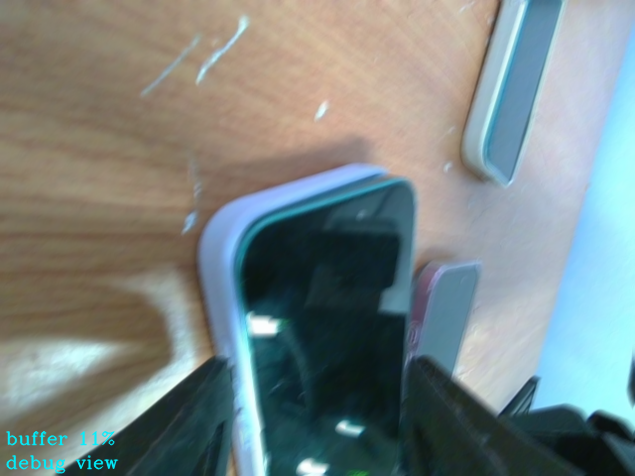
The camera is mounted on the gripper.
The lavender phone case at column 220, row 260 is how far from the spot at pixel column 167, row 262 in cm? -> About 1.4 centimeters apart.
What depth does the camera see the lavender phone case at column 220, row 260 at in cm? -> Close to 8.7 centimeters.
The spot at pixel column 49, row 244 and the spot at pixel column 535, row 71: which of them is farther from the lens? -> The spot at pixel column 535, row 71 is further away.
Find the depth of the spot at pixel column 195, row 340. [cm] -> Roughly 10.2 centimeters.
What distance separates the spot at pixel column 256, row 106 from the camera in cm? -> Looks like 10.0 centimeters.
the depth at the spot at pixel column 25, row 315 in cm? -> That's 7.1 centimeters.
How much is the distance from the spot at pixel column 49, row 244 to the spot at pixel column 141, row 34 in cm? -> About 4.4 centimeters.
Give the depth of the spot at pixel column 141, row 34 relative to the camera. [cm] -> The camera is 7.5 centimeters from the spot at pixel column 141, row 34.
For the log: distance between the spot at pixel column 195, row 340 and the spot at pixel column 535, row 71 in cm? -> Straight line: 24.9 centimeters.
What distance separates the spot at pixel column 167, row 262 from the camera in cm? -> I'd estimate 9.1 centimeters.
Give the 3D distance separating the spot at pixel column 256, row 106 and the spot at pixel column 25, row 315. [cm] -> Roughly 6.8 centimeters in a straight line.
